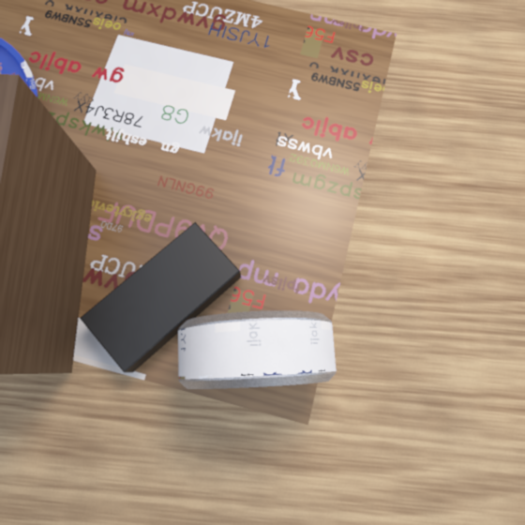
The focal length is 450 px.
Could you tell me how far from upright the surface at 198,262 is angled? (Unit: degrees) 90
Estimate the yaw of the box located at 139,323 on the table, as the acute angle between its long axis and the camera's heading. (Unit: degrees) 45
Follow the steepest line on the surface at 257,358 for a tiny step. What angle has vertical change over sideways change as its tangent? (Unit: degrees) 1
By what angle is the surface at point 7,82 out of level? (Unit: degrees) 0
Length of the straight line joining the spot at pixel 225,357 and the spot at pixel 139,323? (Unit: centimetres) 8.6
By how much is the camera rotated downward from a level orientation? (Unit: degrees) 77
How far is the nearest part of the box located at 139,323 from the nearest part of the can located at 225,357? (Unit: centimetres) 1.0
